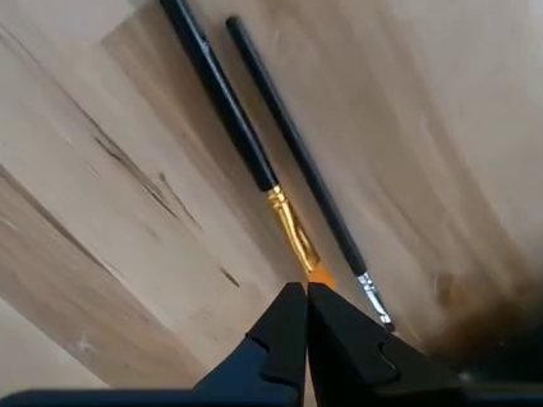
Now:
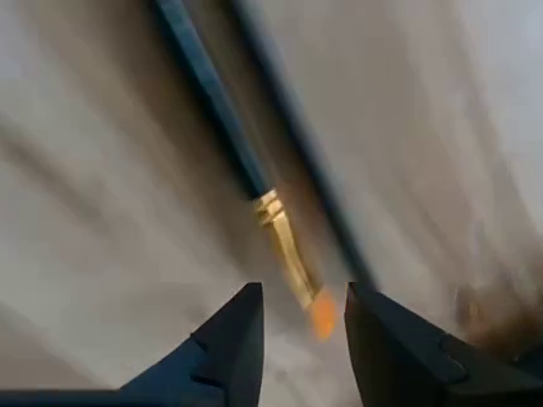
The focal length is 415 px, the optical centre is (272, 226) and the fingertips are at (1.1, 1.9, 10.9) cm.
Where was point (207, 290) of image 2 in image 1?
[231, 254]
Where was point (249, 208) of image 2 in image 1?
[265, 196]
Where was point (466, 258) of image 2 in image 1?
[442, 248]
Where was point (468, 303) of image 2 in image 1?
[448, 287]
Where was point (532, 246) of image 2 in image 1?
[503, 244]
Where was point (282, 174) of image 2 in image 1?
[289, 172]
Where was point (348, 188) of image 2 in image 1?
[335, 184]
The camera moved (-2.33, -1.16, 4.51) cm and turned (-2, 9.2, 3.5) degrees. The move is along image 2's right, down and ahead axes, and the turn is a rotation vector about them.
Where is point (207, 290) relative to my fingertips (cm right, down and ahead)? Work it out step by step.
In image 1: (231, 254)
Lens distortion: small
With the camera's turn undone = (231, 254) rotated by (2, -9.2, -3.5) degrees = (164, 245)
Disparity in y = 245 - 290 = -45 px
Pixels from centre = 245 - 226 = 19 px
Depth = (focal length * move down - pixels from centre * move ahead) / disparity = (415 * (-1.16) - 19 * 4.51) / (-45) = (-481.4 - 85.69) / (-45) = -567.09 / (-45) = 12.6 cm
Right of the camera = (x - centre x) * depth / focal length = (207 - 272) * 12.6 / 415 = -2.0 cm
Down from the camera = (y - centre y) * depth / focal length = (290 - 226) * 12.6 / 415 = 1.9 cm
Offset = (right, down, depth) - fingertips = (-2.0, 1.9, 12.6) - (1.1, 1.9, 10.9) = (-3.1, 0.0, 1.7) cm
Between the fingers? no
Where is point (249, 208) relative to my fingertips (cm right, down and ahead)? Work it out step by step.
In image 1: (265, 196)
Lens distortion: small
With the camera's turn undone = (265, 196) rotated by (2, -9.2, -3.5) degrees = (195, 183)
Disparity in x = 195 - 249 = -54 px
Pixels from centre = 195 - 272 = -77 px
Depth = (focal length * move right - pixels from centre * move ahead) / disparity = (415 * (-2.33) - (-77) * 4.51) / (-54) = (-966.95 - (-347.27)) / (-54) = -619.68 / (-54) = 11.5 cm
Right of the camera = (x - centre x) * depth / focal length = (249 - 272) * 11.5 / 415 = -0.6 cm
Down from the camera = (y - centre y) * depth / focal length = (208 - 226) * 11.5 / 415 = -0.5 cm
Offset = (right, down, depth) - fingertips = (-0.6, -0.5, 11.5) - (1.1, 1.9, 10.9) = (-1.7, -2.4, 0.6) cm
Between the fingers? no
